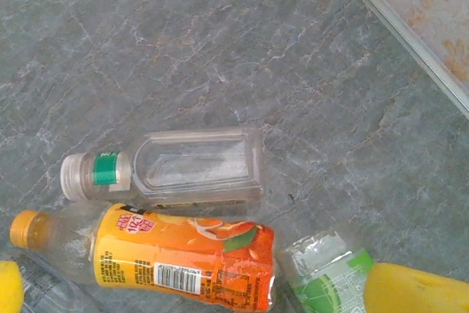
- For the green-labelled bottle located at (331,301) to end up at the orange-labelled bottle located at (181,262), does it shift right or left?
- Left.
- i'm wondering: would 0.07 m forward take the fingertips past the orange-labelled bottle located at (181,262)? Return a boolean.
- False
